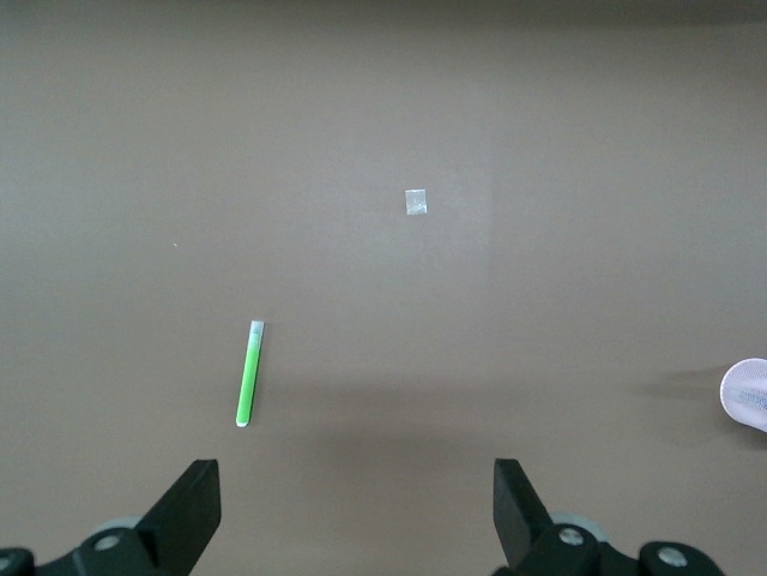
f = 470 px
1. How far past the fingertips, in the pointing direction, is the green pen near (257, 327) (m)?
0.408 metres
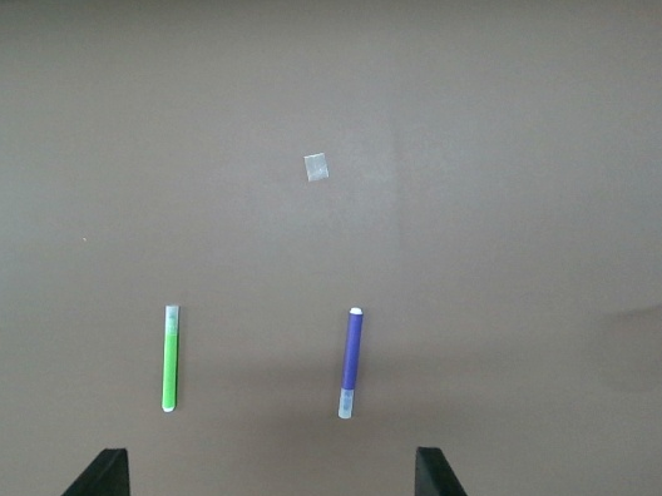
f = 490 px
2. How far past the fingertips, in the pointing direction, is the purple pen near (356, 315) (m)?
0.407 metres
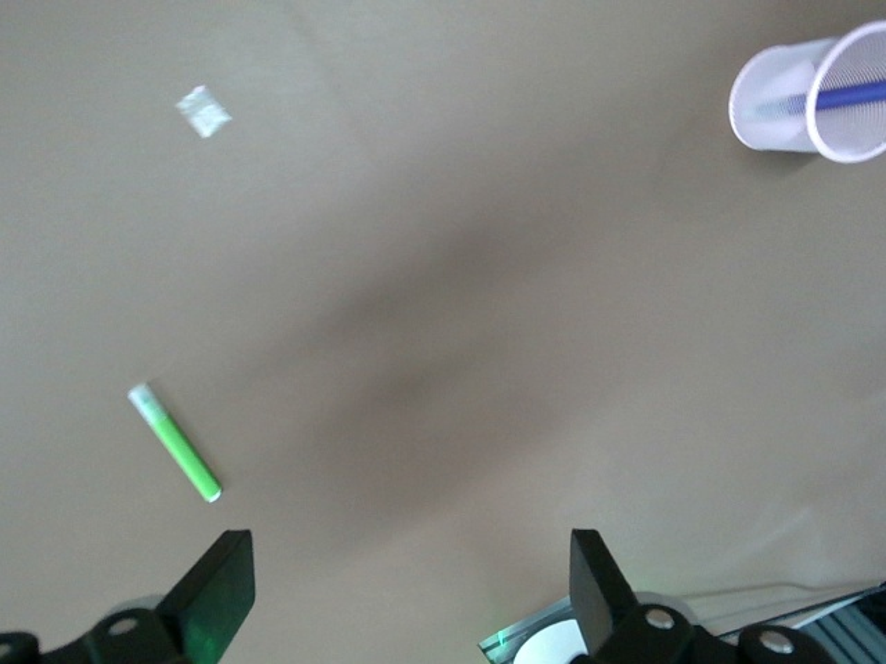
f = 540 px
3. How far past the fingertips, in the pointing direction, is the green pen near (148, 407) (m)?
0.311 metres
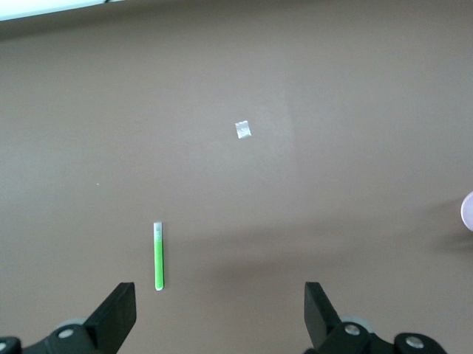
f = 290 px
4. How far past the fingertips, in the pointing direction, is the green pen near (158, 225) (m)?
0.385 metres
